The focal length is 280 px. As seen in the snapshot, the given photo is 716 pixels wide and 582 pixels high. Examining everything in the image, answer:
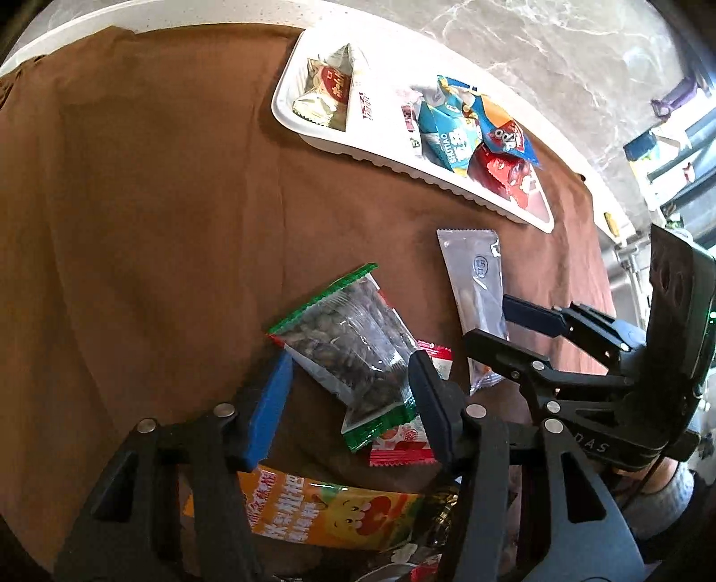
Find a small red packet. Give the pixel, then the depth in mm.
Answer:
(403, 443), 122 mm

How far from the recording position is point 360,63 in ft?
0.531

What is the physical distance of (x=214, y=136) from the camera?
14.0 cm

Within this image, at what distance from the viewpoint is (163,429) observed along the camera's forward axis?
0.064m

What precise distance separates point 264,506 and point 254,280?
4.27 inches

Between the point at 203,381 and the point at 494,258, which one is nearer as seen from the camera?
the point at 203,381

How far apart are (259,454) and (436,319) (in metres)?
0.129

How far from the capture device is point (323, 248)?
5.84 inches

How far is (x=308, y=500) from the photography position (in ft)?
0.322

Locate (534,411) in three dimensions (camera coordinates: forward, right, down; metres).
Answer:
(0.095, 0.083, 0.056)

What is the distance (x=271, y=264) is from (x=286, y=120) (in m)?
0.081

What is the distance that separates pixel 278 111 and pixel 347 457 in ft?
0.622

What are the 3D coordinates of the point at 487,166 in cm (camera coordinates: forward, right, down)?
(20.3, 11.8, -10.4)

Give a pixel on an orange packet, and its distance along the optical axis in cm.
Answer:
(331, 511), 10.0 cm

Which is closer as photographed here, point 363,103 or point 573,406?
point 573,406

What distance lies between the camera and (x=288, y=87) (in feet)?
0.457

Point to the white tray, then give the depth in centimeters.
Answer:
(287, 108), 13.1 centimeters

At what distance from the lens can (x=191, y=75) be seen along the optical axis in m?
0.145

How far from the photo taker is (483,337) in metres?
0.141

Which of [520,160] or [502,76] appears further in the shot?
[502,76]
